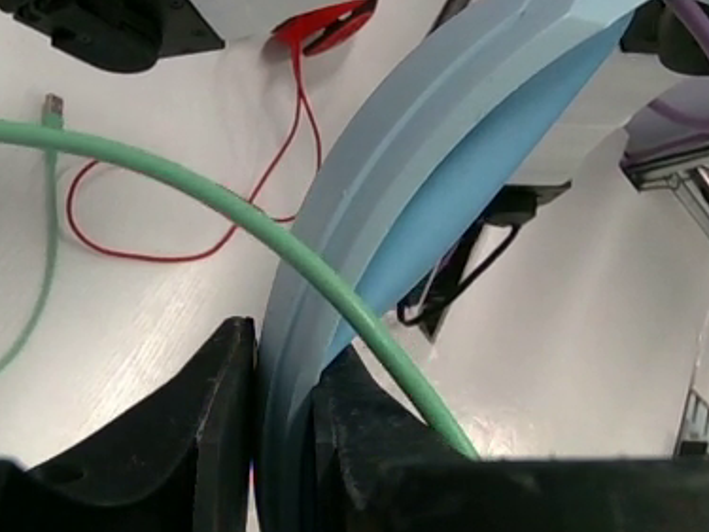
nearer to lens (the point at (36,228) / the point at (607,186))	the point at (36,228)
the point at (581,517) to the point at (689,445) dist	95 cm
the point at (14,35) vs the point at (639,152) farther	the point at (639,152)
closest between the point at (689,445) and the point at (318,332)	the point at (318,332)
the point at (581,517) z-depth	3 cm
